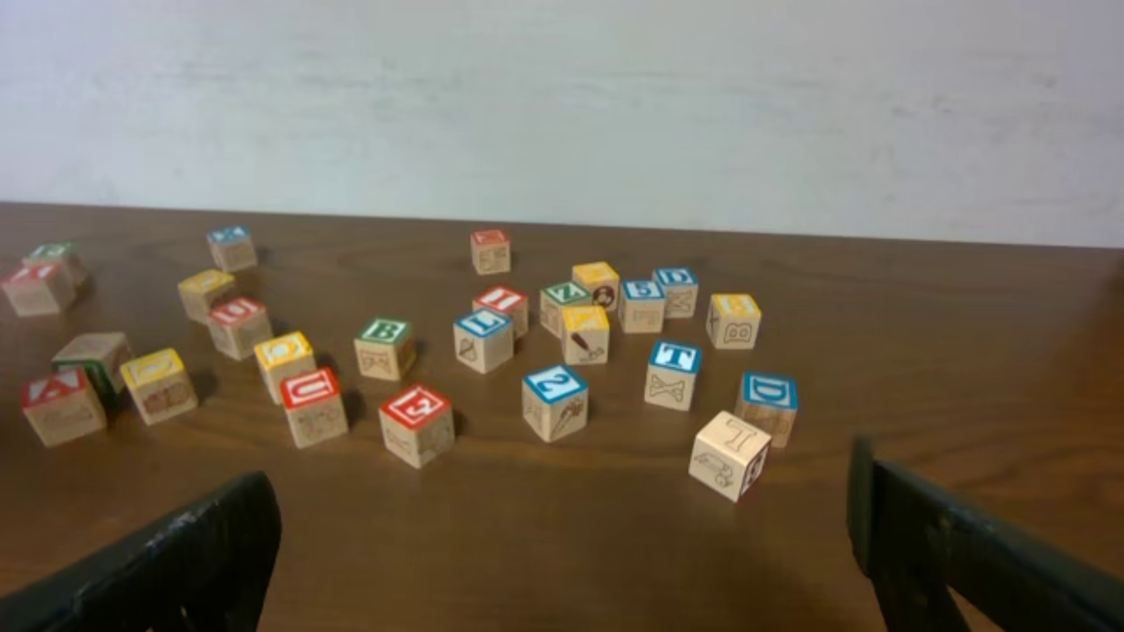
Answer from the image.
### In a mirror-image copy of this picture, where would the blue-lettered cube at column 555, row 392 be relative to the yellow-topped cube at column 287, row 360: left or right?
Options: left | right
left

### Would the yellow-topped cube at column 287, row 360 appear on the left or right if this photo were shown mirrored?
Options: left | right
right

